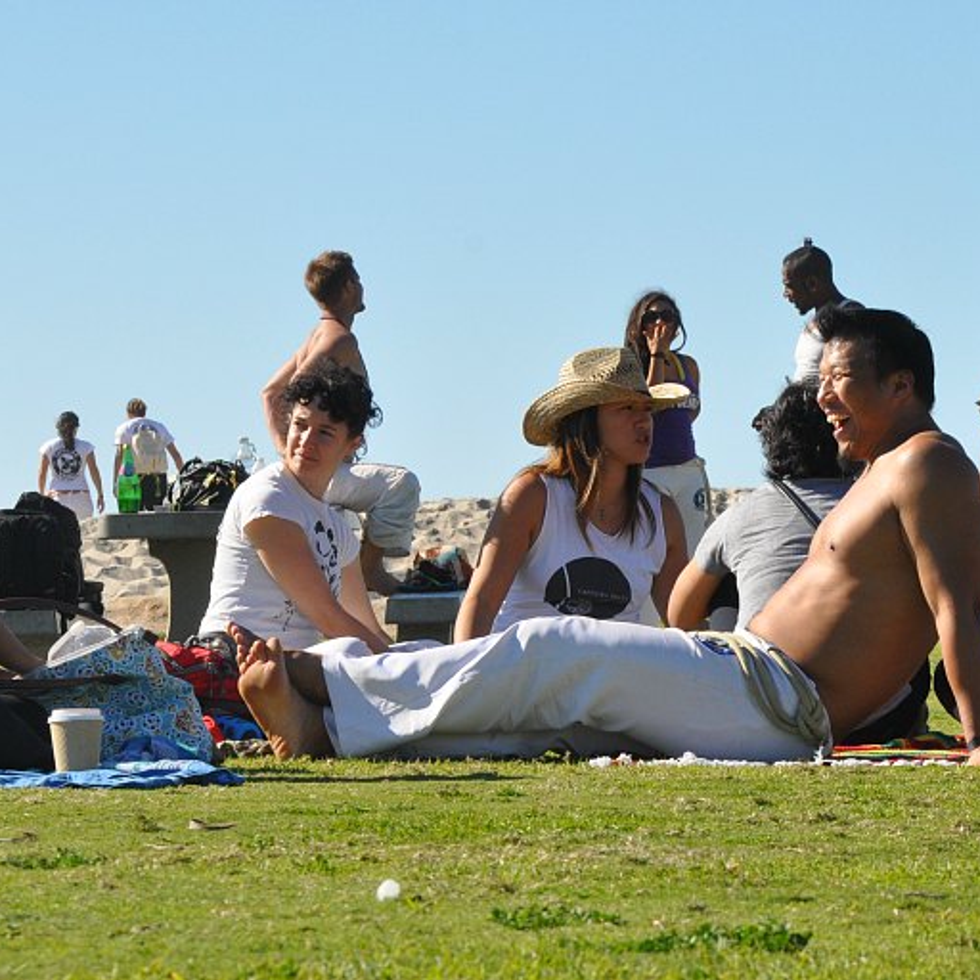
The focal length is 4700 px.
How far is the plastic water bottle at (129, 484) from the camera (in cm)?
2788.0
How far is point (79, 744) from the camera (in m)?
14.009
